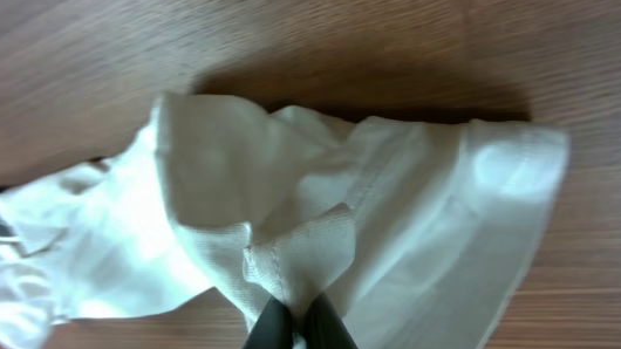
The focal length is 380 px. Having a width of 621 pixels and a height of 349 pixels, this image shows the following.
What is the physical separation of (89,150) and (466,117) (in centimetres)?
28.1

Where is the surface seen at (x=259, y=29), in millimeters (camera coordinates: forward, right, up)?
(216, -29, 83)

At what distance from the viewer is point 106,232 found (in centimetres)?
31.7

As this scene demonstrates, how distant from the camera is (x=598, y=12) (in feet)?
0.56

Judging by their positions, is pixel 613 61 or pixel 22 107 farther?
pixel 22 107

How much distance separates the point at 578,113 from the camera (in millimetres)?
196

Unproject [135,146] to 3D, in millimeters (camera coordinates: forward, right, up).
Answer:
(277, -129, 20)

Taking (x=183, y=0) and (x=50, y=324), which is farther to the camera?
(x=50, y=324)

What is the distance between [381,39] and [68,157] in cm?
27.2

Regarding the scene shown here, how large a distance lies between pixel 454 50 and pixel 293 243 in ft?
0.49

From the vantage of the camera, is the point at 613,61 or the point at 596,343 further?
the point at 596,343

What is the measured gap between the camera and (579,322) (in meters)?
0.26

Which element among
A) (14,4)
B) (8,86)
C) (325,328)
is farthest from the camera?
(8,86)

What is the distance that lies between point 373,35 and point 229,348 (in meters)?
0.34

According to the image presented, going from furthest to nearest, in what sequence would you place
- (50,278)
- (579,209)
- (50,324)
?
(50,324)
(50,278)
(579,209)

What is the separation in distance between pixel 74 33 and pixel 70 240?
0.619 ft

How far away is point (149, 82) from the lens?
0.834ft

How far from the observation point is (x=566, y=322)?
0.875 feet

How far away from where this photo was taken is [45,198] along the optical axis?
0.31 meters

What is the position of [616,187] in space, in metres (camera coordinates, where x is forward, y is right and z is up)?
(0.210, 0.169, -0.007)

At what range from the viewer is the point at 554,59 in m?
0.19

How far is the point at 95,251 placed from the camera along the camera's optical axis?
333 mm

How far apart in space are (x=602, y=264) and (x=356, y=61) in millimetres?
197
